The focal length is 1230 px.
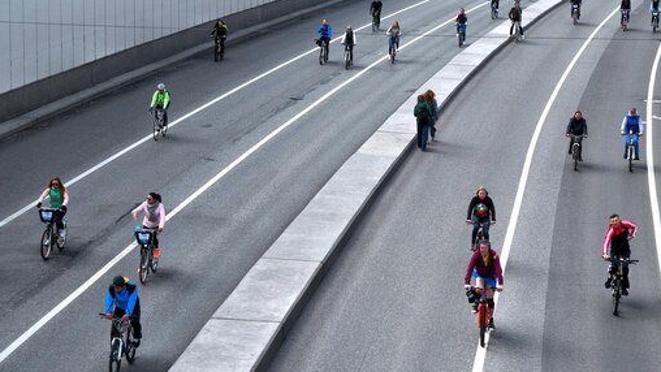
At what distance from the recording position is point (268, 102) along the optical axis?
3771 cm

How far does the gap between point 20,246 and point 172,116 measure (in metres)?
12.4

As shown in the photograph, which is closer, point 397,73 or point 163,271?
point 163,271

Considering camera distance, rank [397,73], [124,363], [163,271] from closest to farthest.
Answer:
[124,363], [163,271], [397,73]

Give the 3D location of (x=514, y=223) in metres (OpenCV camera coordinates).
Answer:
(3.79, 0.76, 25.27)

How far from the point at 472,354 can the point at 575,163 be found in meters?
12.7

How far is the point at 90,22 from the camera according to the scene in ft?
125

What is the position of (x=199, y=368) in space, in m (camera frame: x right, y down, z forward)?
(-1.82, 2.55, 17.14)

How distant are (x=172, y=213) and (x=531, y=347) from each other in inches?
388

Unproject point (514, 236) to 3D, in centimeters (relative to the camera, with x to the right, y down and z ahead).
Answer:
(365, 99, 2437)

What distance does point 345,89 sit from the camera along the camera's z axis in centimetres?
4005

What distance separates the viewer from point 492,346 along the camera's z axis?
18.7 m

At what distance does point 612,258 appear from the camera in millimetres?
20144

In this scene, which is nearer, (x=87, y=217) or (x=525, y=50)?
(x=87, y=217)

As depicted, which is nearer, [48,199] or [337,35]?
[48,199]

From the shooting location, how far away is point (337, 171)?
1154 inches

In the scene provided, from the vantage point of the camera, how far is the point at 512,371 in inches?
699

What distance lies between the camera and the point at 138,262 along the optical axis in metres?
23.0

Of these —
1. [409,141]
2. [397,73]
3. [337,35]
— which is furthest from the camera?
[337,35]

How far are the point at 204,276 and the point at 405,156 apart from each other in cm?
1037

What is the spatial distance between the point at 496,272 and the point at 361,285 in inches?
137

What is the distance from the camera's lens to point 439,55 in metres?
46.7

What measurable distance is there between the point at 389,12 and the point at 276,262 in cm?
3725
